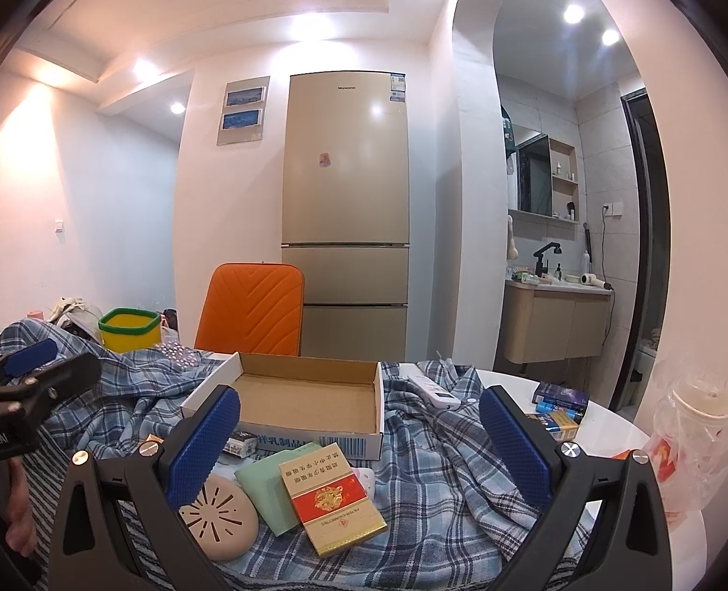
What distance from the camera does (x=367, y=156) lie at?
1.081 m

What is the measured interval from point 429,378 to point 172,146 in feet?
12.754

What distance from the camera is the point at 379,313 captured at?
118.6cm

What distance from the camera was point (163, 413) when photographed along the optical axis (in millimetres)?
302

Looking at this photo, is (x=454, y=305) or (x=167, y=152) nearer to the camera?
(x=454, y=305)

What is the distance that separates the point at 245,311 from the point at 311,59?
1.745 m

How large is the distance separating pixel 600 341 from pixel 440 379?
5.191 ft

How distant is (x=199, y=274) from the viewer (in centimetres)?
164.2

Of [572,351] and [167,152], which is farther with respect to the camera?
[167,152]

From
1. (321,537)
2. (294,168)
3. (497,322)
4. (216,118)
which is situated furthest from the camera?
(216,118)

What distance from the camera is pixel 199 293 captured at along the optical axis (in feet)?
5.457

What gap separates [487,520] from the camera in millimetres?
169

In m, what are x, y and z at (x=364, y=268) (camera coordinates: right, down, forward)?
(0.002, -0.109, 1.155)

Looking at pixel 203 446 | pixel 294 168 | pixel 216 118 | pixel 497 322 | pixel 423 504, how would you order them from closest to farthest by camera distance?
pixel 203 446 → pixel 423 504 → pixel 294 168 → pixel 497 322 → pixel 216 118

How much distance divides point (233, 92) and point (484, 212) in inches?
68.52

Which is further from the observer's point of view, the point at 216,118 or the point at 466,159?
the point at 216,118

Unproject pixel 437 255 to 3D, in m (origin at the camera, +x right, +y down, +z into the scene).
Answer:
(0.418, -0.230, 1.591)

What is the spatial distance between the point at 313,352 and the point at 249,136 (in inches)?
53.76

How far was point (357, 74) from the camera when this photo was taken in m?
1.008

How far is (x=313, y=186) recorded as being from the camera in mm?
1095

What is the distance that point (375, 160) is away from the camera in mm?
1084

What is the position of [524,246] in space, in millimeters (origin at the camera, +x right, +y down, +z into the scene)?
(1038, -321, 1643)

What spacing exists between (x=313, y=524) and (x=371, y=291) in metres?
1.031
